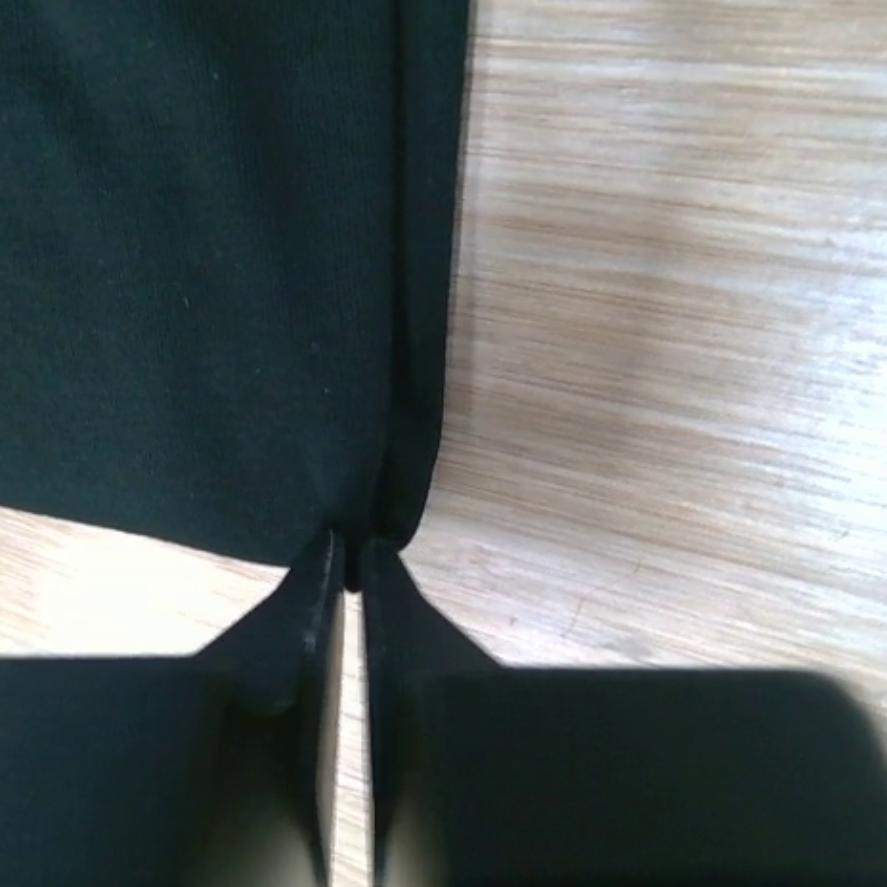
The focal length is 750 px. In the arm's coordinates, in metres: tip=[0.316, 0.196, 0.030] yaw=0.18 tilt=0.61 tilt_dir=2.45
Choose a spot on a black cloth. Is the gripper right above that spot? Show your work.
Black cloth: pixel (129, 237)
Where the gripper would land: (378, 516)
Error right in the image ≈ -0.055 m
Error up in the image ≈ 0.056 m
Image right, in the arm's axes = (cos(yaw), sin(yaw)) = (cos(0.18), sin(0.18)) = (0.984, 0.179)
Image up, in the arm's axes = (-sin(yaw), cos(yaw)) = (-0.179, 0.984)
Move = error right × image right + error up × image up = -0.055 × (0.984, 0.179) + 0.056 × (-0.179, 0.984) = (-0.064, 0.045) m
New position = tip + move = (0.316, 0.196) + (-0.064, 0.045) = (0.252, 0.241) m
Length of the move = √((-0.064)² + 0.045²) = 0.078 m
Lined up (within 0.02 m)? 0.078 ≥ 0.02, so no
